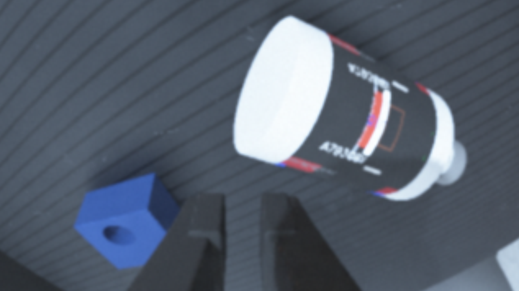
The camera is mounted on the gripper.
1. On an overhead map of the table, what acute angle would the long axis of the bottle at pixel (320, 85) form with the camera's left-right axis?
25 deg.
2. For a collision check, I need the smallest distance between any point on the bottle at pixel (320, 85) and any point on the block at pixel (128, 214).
7.6 cm.
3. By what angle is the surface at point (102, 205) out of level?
90 deg.
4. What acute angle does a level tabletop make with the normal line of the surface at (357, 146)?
84 deg.
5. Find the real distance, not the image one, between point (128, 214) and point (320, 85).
14.5 cm.
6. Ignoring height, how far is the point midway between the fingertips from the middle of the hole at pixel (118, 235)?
13.1 cm.
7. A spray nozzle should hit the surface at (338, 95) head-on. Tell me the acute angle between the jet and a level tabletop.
55 deg.
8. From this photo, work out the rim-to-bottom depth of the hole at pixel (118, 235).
1.0 cm.
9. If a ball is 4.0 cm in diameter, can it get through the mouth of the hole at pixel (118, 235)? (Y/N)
N.
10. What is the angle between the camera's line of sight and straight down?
39 deg.
